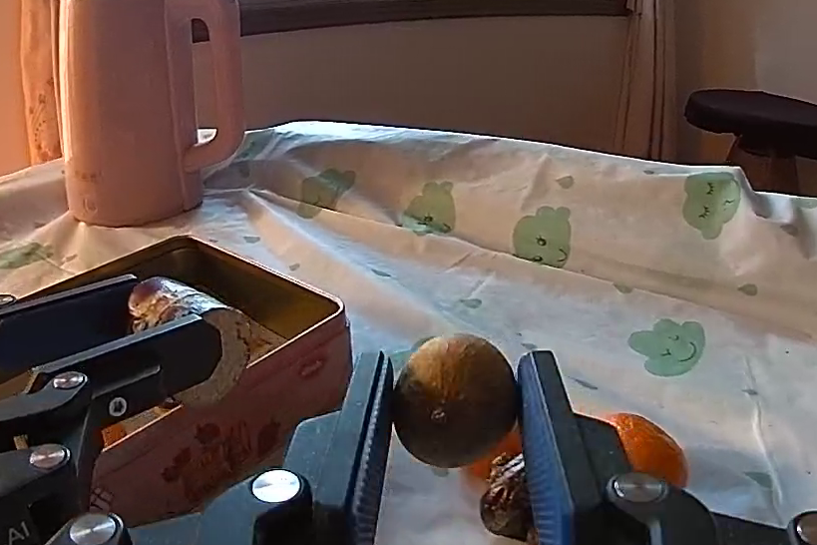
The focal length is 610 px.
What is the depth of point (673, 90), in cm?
233.6
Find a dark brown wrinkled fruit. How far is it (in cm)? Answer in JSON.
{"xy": [455, 402], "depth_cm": 11.1}
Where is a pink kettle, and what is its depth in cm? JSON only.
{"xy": [129, 105], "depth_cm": 46.5}
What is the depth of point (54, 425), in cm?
10.1
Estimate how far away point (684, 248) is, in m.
0.397
